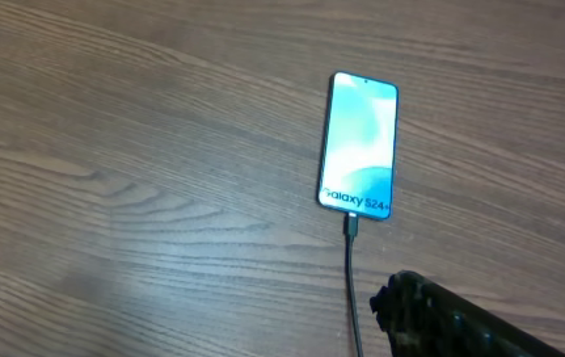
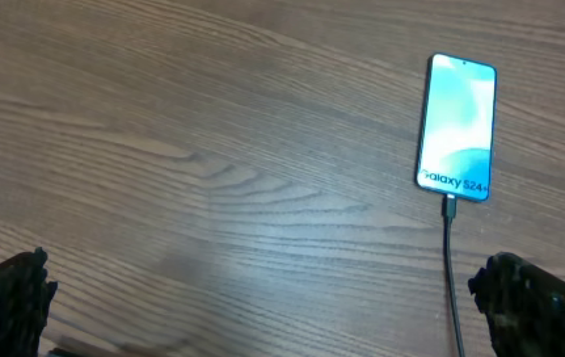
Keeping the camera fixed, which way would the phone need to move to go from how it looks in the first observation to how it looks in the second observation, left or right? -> right
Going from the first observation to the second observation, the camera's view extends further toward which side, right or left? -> left
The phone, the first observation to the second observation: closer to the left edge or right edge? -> right edge
